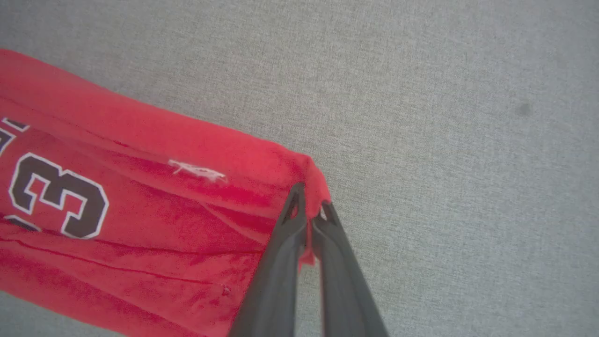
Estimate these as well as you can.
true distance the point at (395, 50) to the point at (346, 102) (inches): 2.4
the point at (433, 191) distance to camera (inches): 6.6
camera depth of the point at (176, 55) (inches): 6.9
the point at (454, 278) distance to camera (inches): 6.4
